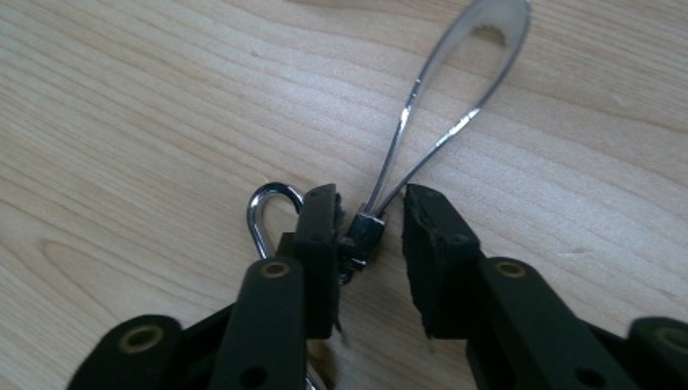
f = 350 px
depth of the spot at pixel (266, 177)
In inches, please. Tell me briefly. That's 4.7 inches.
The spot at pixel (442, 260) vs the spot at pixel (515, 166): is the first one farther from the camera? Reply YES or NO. NO
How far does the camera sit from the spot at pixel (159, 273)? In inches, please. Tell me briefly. Its depth is about 4.7 inches.
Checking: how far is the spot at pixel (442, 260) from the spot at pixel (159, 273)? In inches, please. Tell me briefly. Roughly 3.8 inches in a straight line.
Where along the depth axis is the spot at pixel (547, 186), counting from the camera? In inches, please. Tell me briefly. It's about 4.2 inches away.
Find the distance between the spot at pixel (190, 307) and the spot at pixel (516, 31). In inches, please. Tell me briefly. I'd say 5.5 inches.
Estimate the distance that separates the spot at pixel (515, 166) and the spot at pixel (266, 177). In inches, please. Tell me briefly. 3.1 inches
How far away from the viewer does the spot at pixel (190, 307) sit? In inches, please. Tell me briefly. The camera is 4.6 inches from the spot at pixel (190, 307).
